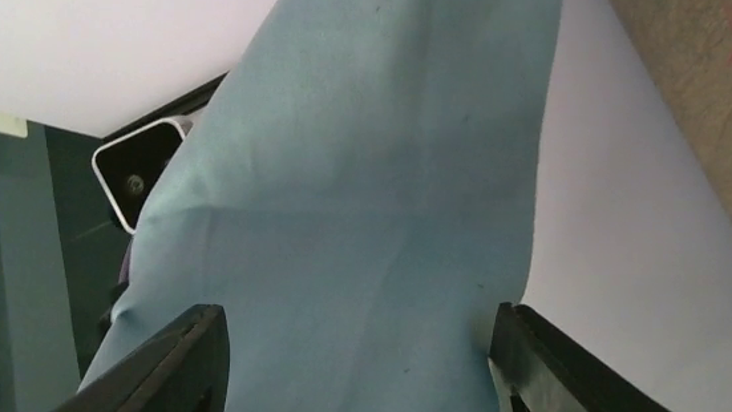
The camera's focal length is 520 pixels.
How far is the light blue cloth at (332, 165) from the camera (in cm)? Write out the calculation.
Real size ~ 8.9 cm
Endpoints: (188, 137), (533, 206)
Size in pixels = sqrt((533 - 188)**2 + (206 - 137)**2) = 352 px
Distance from the camera = focal length * real size / size in pixels = 520 * 8.9 / 352 = 13.1 cm
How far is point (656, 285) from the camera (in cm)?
69.1
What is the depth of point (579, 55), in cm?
78.2
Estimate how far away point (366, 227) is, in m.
0.125
